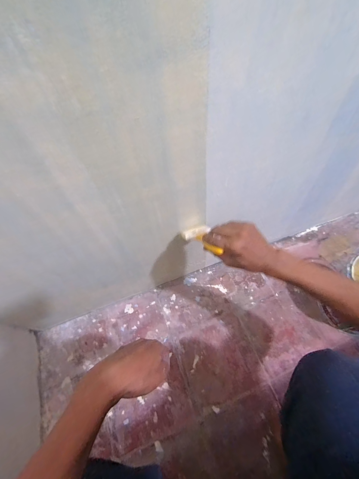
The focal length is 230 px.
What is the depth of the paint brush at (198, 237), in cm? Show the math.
Edges: (181, 232), (223, 253)
True size parallel to the image plane ≈ 9.2 cm
Size in the image = √((223 - 181)² + (253 - 232)²) = 47 px
Depth = focal length · true size / size in the image = 230 · 9.2 / 47 = 45.0 cm
